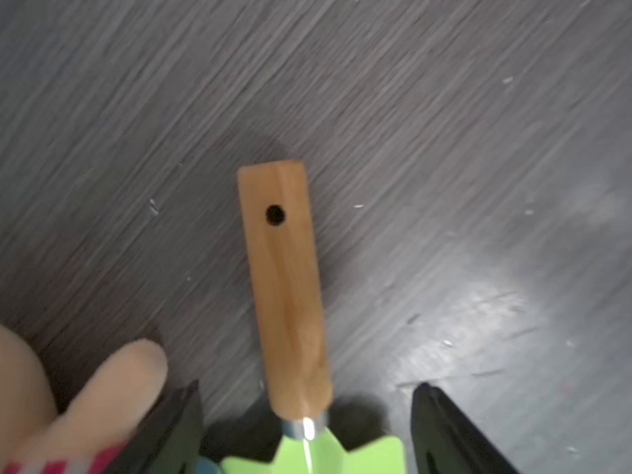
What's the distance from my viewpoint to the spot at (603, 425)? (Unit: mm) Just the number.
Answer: 144
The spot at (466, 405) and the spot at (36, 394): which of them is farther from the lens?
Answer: spot at (466, 405)
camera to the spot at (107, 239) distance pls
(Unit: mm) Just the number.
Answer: 121
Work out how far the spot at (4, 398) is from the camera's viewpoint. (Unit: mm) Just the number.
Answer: 106
